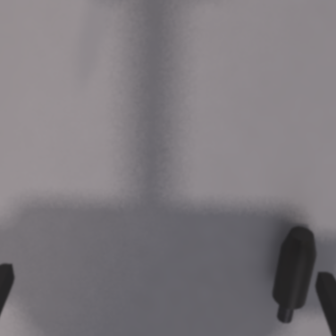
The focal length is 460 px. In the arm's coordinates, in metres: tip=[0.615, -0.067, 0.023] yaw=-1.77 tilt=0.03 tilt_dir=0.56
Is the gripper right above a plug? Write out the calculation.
Plug: pixel (294, 272)
Where the gripper would land: (167, 226)
Offset right in the picture ≈ 0.042 m
Offset up in the picture ≈ -0.008 m
Picture right, in the arm's axes = (cos(yaw), sin(yaw)) = (cos(-1.77), sin(-1.77)) = (-0.198, -0.980)
Picture up, in the arm's axes = (-sin(yaw), cos(yaw)) = (0.980, -0.198)
Move = offset right × picture right + offset up × picture up = 0.042 × (-0.198, -0.980) + (-0.008) × (0.980, -0.198) = (-0.016, -0.040) m
Goal = tip + move = (0.615, -0.067) + (-0.016, -0.040) = (0.599, -0.107) m
Length of the move = √((-0.016)² + (-0.040)²) = 0.043 m
Lined up (within 0.02 m)? 0.043 ≥ 0.02, so no
